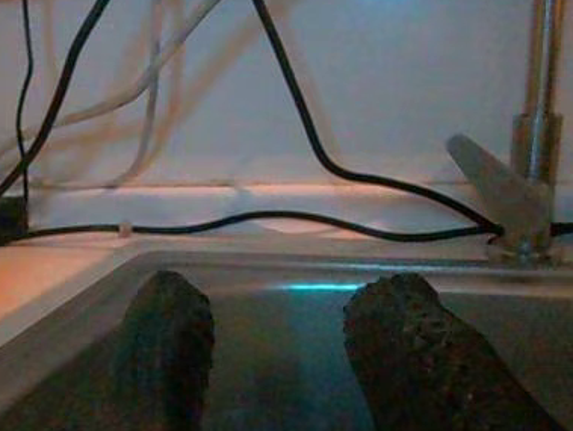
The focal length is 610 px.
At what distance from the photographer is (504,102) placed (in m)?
0.406

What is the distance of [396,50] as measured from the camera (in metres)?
0.413

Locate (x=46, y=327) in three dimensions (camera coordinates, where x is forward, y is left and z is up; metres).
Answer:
(0.316, 0.131, -0.061)

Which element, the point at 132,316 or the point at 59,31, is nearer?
the point at 132,316

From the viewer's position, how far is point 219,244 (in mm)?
447

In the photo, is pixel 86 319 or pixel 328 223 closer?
pixel 86 319

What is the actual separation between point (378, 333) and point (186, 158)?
0.406m

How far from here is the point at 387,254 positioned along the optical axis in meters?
0.413

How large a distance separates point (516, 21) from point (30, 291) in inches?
13.57

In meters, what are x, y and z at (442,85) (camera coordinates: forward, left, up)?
(0.412, -0.100, 0.084)

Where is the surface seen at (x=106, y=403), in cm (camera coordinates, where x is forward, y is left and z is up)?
(6.5, 2.0, -2.1)

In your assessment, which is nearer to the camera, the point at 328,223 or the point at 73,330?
the point at 73,330

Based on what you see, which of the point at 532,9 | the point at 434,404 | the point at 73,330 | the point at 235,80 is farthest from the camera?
the point at 235,80

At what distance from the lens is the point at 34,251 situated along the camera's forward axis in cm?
45.7

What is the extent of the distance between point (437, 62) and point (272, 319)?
0.196m

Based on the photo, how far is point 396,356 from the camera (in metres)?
0.081

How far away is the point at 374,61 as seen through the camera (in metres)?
0.418

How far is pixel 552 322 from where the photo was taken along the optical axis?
0.351 meters

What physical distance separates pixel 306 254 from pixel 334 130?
9.3cm

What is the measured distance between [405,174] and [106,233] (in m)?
0.238

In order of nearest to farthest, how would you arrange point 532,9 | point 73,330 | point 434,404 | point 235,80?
1. point 434,404
2. point 73,330
3. point 532,9
4. point 235,80

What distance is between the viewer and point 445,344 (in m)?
0.076

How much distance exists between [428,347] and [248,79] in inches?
15.21
